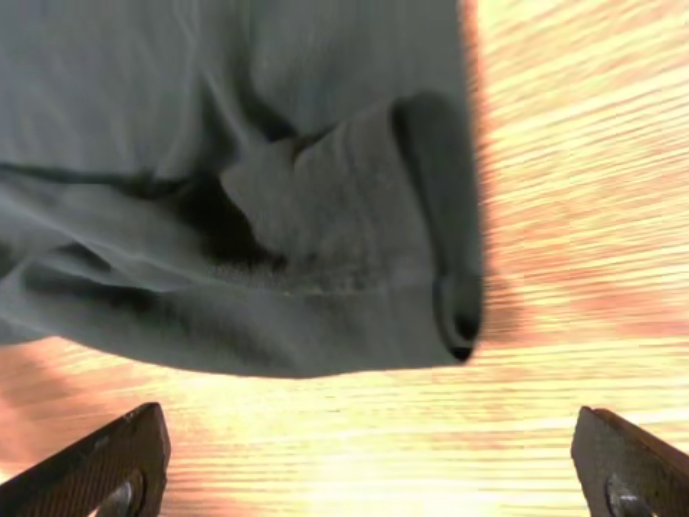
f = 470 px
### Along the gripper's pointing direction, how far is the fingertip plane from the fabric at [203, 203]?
9.9 cm

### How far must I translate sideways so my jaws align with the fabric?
7.0 cm left

